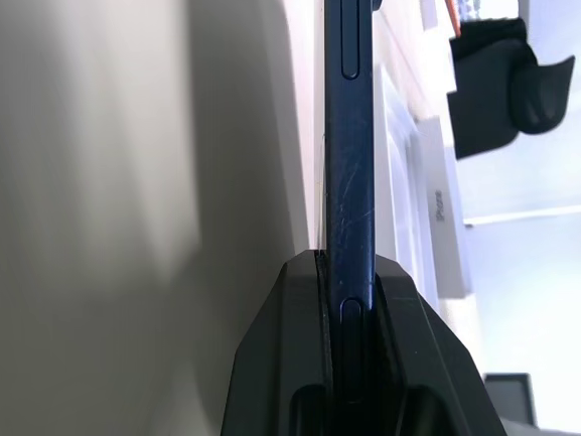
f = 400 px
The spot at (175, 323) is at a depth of 3.2 in.
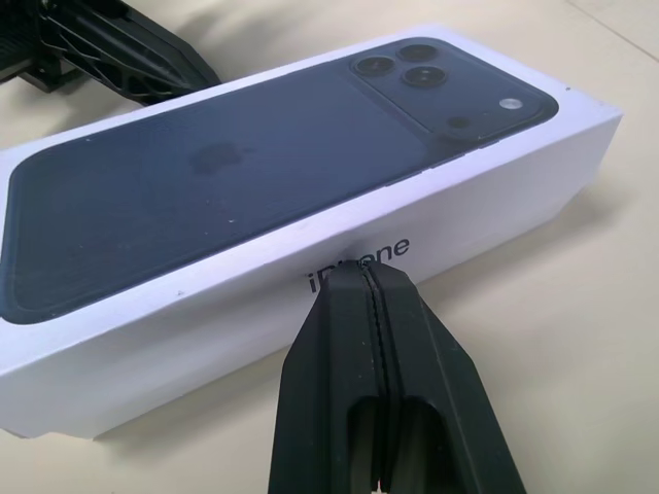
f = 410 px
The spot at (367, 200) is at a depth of 3.7 in.
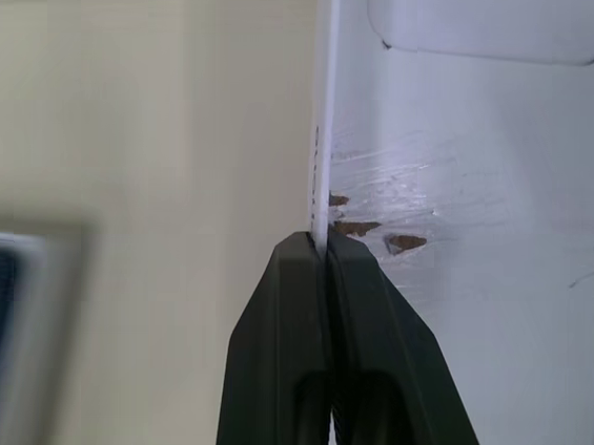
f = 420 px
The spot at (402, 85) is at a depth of 4.9 in.
